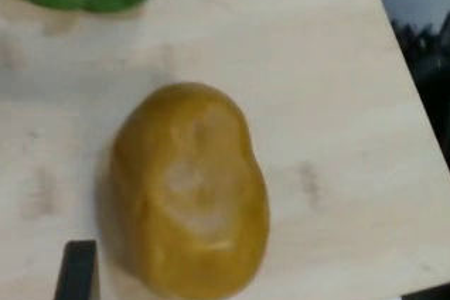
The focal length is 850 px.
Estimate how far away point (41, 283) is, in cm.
36.8
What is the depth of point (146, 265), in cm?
34.0
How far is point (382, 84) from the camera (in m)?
0.435
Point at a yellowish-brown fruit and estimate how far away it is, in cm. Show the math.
Position in the image: (188, 183)
Edge pixels: (167, 87), (214, 298)
Span in pixels = sqrt((214 - 167)**2 + (298 - 87)**2) = 216 px
Actual span ~ 9.1 cm
Distance from the camera = focal length * actual span / span in pixels = 850 * 9.1 / 216 = 35.8 cm
